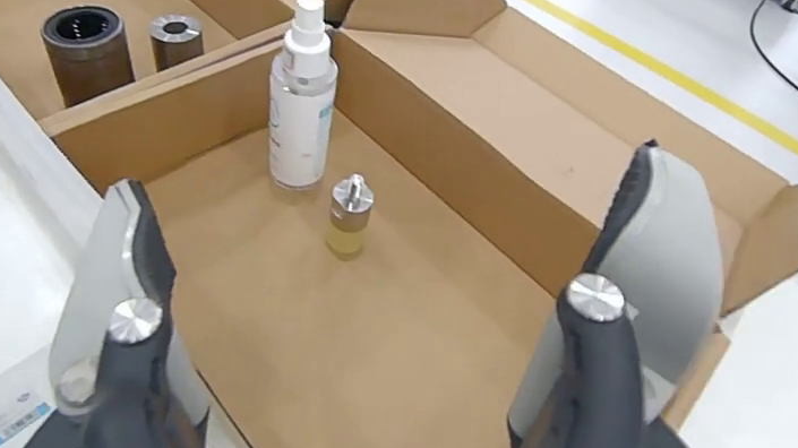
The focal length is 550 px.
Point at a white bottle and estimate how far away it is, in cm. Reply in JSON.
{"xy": [303, 70], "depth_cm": 31.4}
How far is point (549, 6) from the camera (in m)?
2.03
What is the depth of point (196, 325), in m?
0.31
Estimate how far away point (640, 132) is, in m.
0.50
